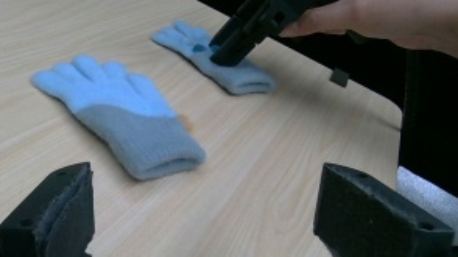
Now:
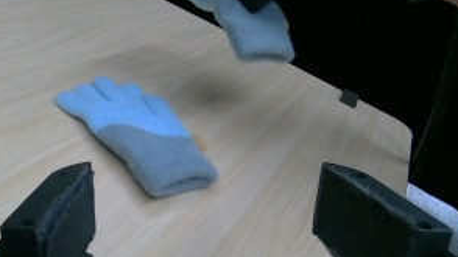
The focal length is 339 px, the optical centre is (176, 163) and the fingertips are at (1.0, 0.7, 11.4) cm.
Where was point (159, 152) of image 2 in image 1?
[144, 133]
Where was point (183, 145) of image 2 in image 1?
[168, 126]
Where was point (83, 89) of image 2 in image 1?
[62, 68]
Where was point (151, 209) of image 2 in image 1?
[136, 192]
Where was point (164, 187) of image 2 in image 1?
[148, 170]
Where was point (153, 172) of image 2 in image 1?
[137, 154]
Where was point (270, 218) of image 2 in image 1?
[260, 200]
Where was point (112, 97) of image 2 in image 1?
[94, 76]
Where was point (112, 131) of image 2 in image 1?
[93, 112]
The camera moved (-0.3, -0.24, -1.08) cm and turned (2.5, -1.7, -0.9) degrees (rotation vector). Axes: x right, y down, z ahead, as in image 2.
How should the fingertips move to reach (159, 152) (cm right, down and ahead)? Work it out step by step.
Same point in image 1: (144, 133)
Lens distortion: small
With the camera's turn undone = (144, 133) rotated by (-2.5, 1.7, 0.9) degrees = (155, 147)
Shift in y = 147 - 152 = -5 px, too small to triangulate
Estimated depth ~ 22.1 cm
Right of the camera = (x - centre x) * depth / focal length = (159 - 176) * 22.1 / 339 = -1.1 cm
Down from the camera = (y - centre y) * depth / focal length = (152 - 163) * 22.1 / 339 = -0.7 cm
From the fingertips = (right, down, depth) - fingertips = (-1.1, -0.7, 22.1) - (1.0, 0.7, 11.4) = (-2.1, -1.4, 10.7) cm
Between the fingers? no
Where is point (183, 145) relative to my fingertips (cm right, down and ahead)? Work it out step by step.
Same point in image 1: (168, 126)
Lens distortion: small
With the camera's turn undone = (168, 126) rotated by (-2.5, 1.7, 0.9) degrees = (179, 141)
Shift in x = 179 - 183 = -4 px, too small to triangulate
Estimated depth ~ 24.0 cm
Right of the camera = (x - centre x) * depth / focal length = (183 - 176) * 24.0 / 339 = 0.5 cm
Down from the camera = (y - centre y) * depth / focal length = (145 - 163) * 24.0 / 339 = -1.3 cm
From the fingertips = (right, down, depth) - fingertips = (0.5, -1.3, 24.0) - (1.0, 0.7, 11.4) = (-0.5, -2.0, 12.6) cm
Between the fingers? no
